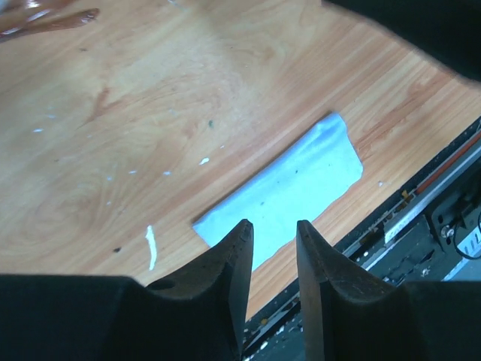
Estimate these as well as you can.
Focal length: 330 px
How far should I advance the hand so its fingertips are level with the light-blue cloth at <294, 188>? 8 cm
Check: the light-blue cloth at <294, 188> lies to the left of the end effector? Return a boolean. false
